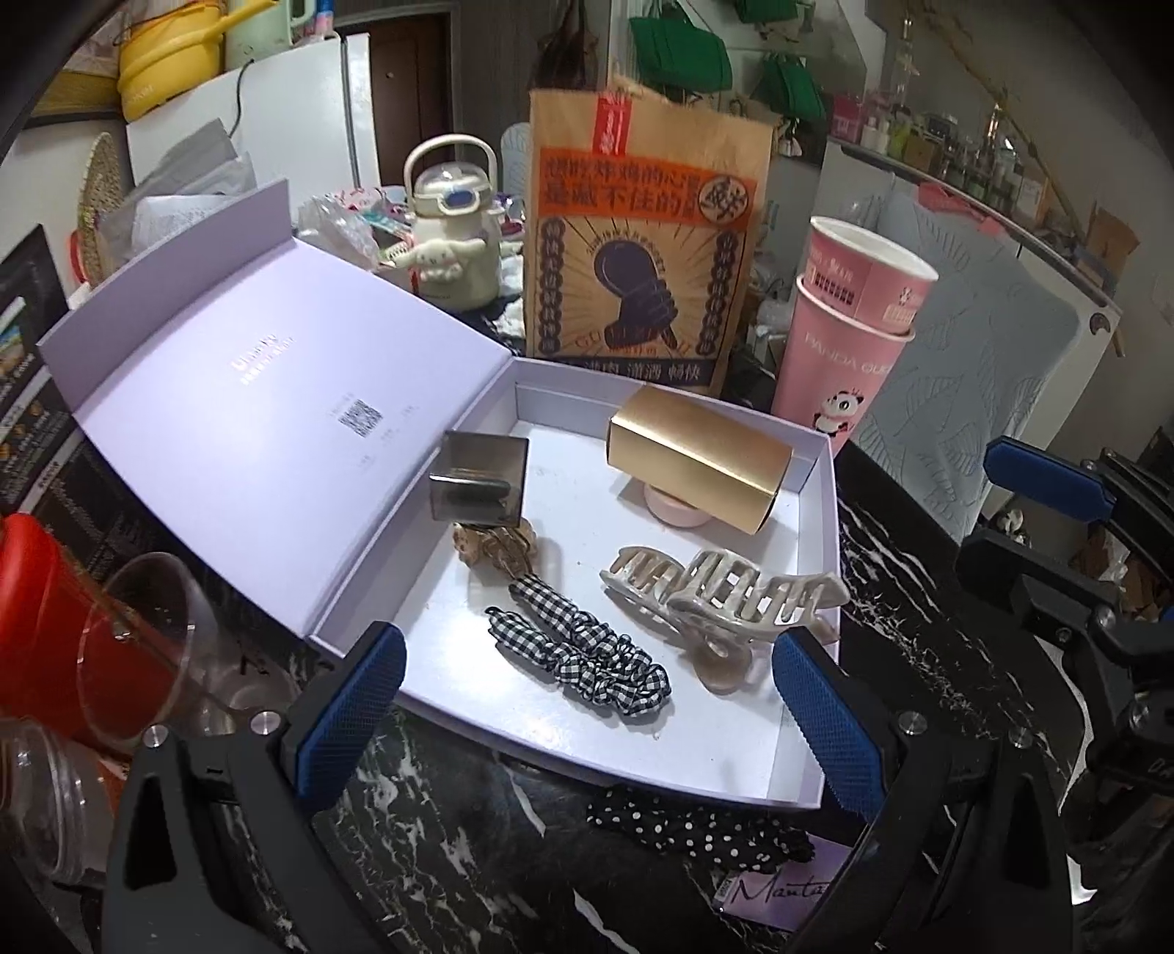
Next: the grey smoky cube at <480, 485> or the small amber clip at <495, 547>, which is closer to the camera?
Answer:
grey smoky cube
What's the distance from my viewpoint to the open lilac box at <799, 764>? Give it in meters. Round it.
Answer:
0.16
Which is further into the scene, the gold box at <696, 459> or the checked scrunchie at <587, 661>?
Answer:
gold box
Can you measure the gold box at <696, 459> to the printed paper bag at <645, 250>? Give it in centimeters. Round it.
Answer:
14
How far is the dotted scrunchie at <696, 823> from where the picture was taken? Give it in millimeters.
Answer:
148
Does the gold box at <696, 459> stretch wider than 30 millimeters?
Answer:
yep
